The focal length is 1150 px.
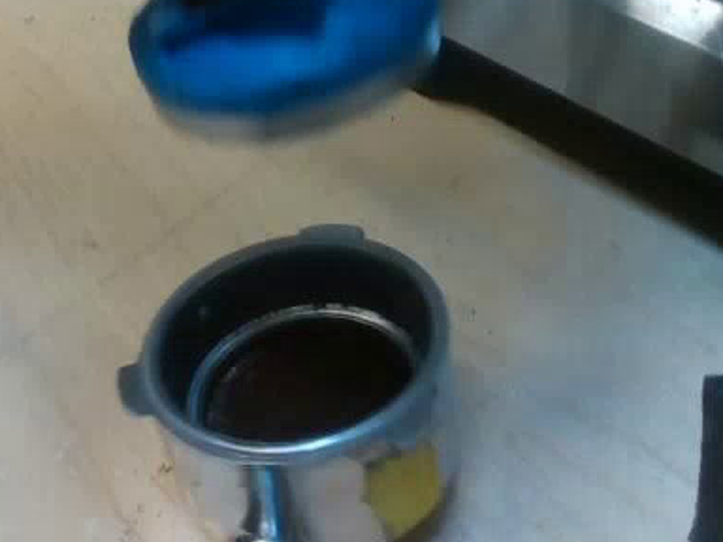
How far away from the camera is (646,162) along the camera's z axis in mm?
305

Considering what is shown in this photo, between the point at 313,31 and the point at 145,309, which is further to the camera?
the point at 145,309

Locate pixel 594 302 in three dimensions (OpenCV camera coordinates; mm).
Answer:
(54, 7, 273)

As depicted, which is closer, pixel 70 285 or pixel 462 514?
pixel 462 514

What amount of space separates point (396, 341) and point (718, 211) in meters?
0.10

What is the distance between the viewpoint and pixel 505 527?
0.23 meters

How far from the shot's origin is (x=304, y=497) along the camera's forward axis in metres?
0.20

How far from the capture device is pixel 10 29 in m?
0.36

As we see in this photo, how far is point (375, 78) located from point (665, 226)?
0.14 m

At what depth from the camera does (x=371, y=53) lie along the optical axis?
166mm

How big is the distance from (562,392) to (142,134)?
13.9cm

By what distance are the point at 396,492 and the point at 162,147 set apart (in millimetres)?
142

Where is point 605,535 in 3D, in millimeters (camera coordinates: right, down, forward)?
(48, 52, 233)

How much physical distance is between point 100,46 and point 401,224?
122 millimetres

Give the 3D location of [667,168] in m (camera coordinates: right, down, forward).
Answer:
(0.078, -0.027, 0.302)

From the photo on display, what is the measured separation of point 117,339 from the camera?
27.0cm

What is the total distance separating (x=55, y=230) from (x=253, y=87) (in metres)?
0.15

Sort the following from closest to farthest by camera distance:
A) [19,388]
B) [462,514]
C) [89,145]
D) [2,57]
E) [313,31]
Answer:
[313,31] → [462,514] → [19,388] → [89,145] → [2,57]

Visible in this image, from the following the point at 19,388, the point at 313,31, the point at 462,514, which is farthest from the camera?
the point at 19,388

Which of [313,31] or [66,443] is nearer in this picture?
[313,31]

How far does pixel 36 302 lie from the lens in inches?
11.00

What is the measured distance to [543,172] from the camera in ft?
0.99

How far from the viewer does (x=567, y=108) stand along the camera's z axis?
0.29 metres
